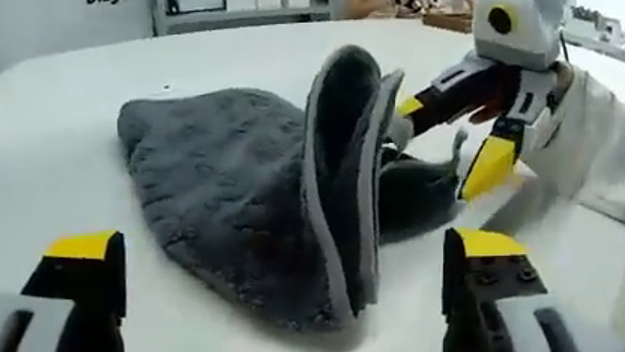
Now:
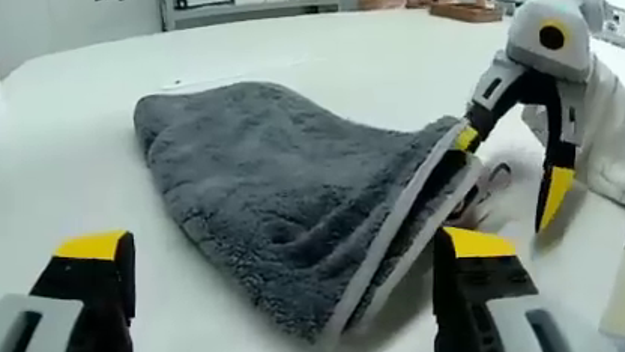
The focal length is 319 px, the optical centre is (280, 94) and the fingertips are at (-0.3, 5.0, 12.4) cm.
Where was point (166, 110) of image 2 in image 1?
[151, 115]
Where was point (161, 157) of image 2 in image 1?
[143, 163]
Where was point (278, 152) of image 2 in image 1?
[265, 161]
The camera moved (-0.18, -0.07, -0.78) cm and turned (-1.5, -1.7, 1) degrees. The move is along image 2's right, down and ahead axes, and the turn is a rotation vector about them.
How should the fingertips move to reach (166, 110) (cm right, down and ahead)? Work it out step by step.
Match in image 1: (151, 115)
Lens distortion: small
Corrected for the turn = (151, 115) rotated by (1.5, 1.7, -1) degrees = (162, 109)
Disparity in x = 162 - 166 = -4 px, too small to triangulate
Estimated depth ≈ 33.2 cm
Right of the camera ≈ -12.5 cm
Down from the camera ≈ 1.7 cm
From the fingertips = (right, down, depth) - fingertips = (-12.5, 1.7, 33.2) - (-0.3, 5.0, 12.4) = (-12.2, -3.3, 20.8) cm
Is that point where the fingertips would close? no
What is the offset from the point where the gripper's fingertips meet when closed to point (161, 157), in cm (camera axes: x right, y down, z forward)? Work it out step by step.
Match in image 1: (143, 163)
Lens distortion: too large to triangulate
Estimated depth ≈ 25.9 cm
Right of the camera ≈ -10.3 cm
Down from the camera ≈ 5.4 cm
From the fingertips = (right, down, depth) - fingertips = (-10.3, 5.4, 25.9) - (-0.3, 5.0, 12.4) = (-10.0, 0.4, 13.5) cm
Is that point where the fingertips would close? no
